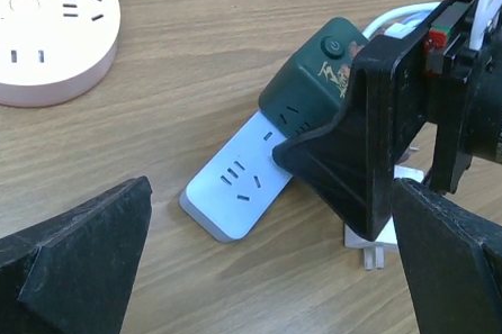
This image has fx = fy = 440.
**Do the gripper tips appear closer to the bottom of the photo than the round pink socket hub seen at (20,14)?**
Yes.

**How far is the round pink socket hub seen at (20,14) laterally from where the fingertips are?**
It comes to 5.5 in to the left.

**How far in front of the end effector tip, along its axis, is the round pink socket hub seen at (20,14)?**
Around 4.8 in forward.

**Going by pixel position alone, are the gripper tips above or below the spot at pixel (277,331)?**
In the shot, the gripper tips are above the spot at pixel (277,331).

